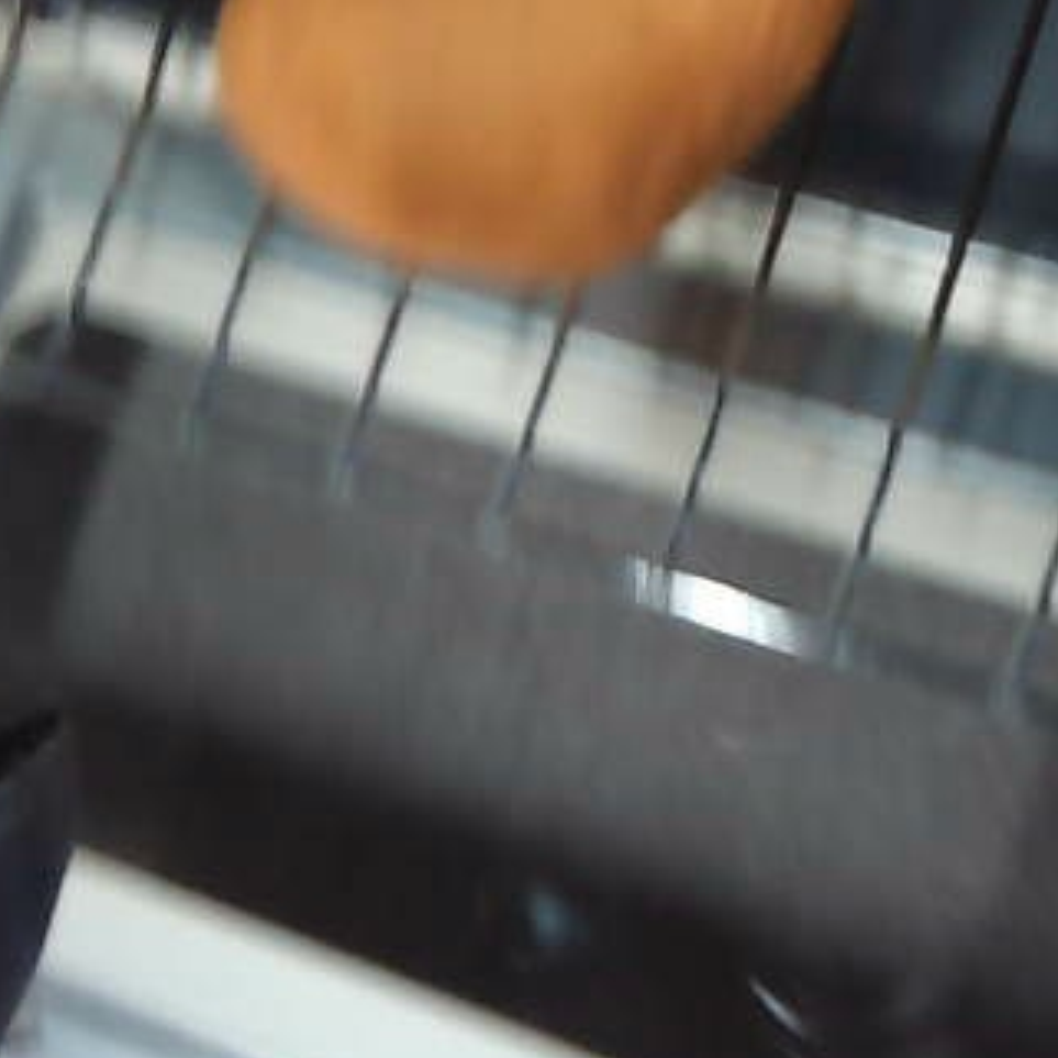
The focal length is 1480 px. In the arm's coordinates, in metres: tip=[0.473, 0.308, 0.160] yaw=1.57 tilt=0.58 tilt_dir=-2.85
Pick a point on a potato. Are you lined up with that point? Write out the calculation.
Potato: pixel (529, 11)
Spot straight below the gripper: (744, 746)
Error right in the picture: about -0.008 m
Error up in the picture: about 0.068 m
Picture right, in the arm's axes = (cos(yaw), sin(yaw)) = (cos(1.57), sin(1.57)) = (0.001, 1.000)
Picture up, in the arm's axes = (-sin(yaw), cos(yaw)) = (-1.000, 0.001)
Move = error right * picture right + error up * picture up = -0.008 * (0.001, 1.000) + 0.068 * (-1.000, 0.001) = (-0.068, -0.008) m
Goal = tip + move = (0.473, 0.308) + (-0.068, -0.008) = (0.405, 0.300) m
Length of the move = sqrt((-0.068)^2 + (-0.008)^2) = 0.068 m
Lined up (within 0.02 m)? 0.068 >= 0.02, so no
